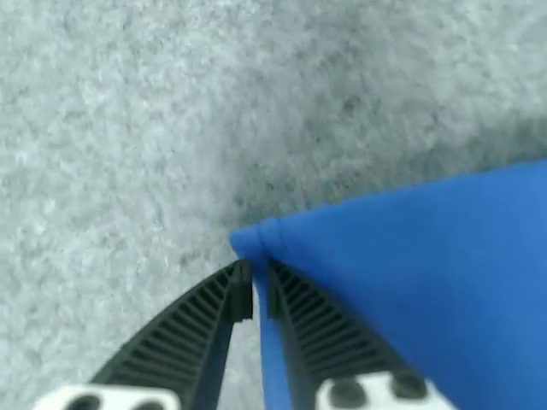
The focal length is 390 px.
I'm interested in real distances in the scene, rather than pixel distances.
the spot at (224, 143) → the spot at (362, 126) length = 5.1 cm
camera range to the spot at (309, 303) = 10.5 cm
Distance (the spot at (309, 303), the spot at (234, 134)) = 6.9 cm
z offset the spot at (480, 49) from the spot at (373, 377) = 5.7 cm
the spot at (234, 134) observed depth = 14.3 cm
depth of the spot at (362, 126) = 13.9 cm
